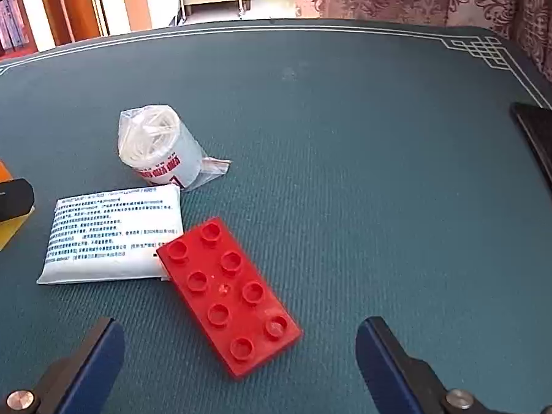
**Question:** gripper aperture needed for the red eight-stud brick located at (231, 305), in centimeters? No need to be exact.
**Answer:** 3 centimeters wide.

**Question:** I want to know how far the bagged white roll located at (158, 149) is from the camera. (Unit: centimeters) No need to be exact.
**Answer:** I'd estimate 19 centimeters.

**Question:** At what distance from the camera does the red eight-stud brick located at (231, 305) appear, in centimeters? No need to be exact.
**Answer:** Looks like 15 centimeters.

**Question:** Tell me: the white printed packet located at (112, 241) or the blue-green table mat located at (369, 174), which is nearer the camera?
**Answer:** The white printed packet, by the look of it.

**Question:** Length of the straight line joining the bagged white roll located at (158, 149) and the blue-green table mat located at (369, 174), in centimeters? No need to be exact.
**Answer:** approx 12 centimeters

